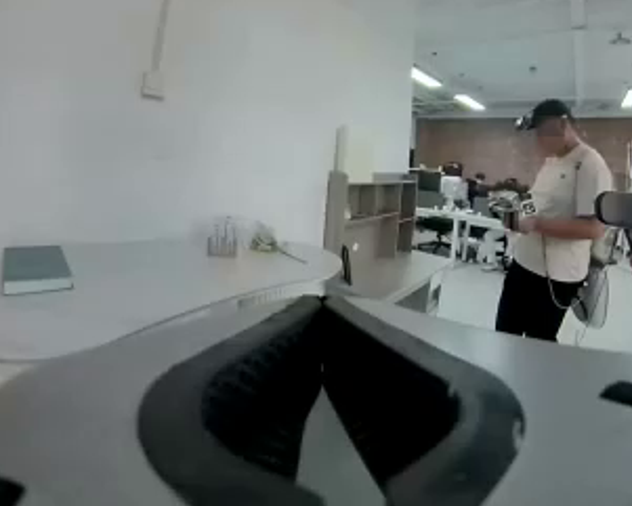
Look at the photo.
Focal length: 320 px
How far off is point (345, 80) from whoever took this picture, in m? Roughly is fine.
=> 1.7 meters
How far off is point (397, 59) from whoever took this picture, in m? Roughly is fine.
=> 2.0 meters
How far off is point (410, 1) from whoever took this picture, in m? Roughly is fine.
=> 2.0 meters
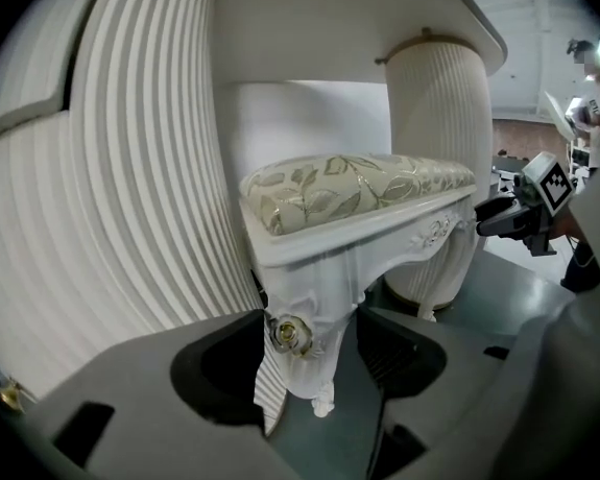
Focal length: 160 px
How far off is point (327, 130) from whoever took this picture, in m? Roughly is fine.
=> 0.5 meters
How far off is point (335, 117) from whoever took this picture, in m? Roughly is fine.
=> 0.5 meters
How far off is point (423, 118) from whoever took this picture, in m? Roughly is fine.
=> 0.2 meters
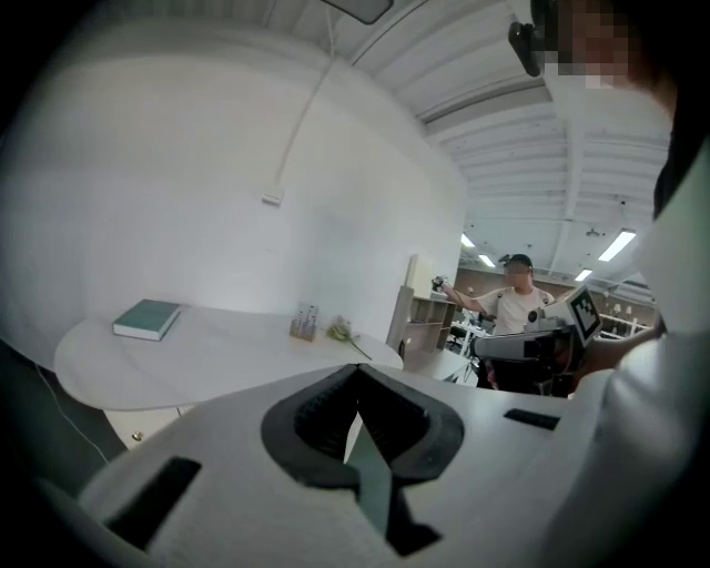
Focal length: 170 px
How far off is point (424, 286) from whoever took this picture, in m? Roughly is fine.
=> 1.3 meters
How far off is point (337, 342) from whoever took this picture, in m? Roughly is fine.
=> 0.7 meters
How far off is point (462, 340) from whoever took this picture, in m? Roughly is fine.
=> 3.5 meters
